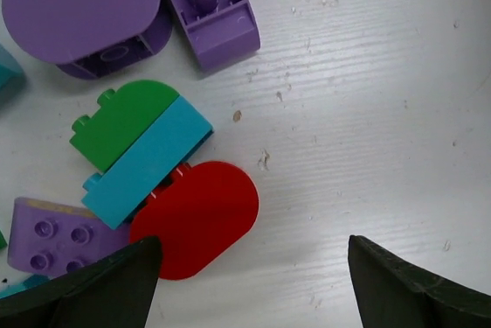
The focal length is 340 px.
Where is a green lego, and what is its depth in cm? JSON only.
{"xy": [129, 109], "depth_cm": 14.3}
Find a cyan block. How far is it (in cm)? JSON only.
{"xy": [180, 130], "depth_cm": 14.7}
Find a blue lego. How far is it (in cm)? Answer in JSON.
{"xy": [2, 67], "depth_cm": 14.2}
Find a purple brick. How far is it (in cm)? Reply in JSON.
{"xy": [56, 238], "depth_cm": 16.0}
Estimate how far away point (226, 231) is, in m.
0.155
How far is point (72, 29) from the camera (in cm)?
13.6
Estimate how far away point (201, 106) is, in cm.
17.6
